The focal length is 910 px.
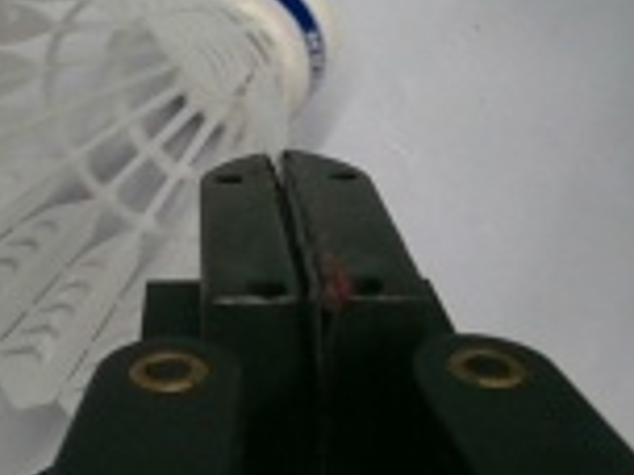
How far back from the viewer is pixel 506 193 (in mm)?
181

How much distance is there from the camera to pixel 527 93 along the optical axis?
189mm

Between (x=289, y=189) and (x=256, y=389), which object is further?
(x=289, y=189)

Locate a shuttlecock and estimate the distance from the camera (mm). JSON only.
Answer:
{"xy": [56, 143], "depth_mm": 135}

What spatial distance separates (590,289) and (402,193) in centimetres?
4.3

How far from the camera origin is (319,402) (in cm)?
8.7

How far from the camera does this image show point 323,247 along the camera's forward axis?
0.10 m

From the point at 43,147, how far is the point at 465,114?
0.09 metres

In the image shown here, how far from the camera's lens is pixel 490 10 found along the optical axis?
0.630ft

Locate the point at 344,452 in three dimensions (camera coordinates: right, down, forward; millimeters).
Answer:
(2, 21, 87)

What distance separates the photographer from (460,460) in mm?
69

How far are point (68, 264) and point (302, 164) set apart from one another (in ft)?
0.13

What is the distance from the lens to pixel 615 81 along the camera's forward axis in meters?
0.20

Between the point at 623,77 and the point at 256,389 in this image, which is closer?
the point at 256,389

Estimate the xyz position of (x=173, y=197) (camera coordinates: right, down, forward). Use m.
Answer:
(-0.023, -0.006, 0.141)

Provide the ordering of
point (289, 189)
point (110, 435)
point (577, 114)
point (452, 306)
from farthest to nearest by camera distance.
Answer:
point (577, 114) > point (452, 306) > point (289, 189) > point (110, 435)

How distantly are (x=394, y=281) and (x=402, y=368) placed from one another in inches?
0.50

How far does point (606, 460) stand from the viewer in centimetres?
6.8
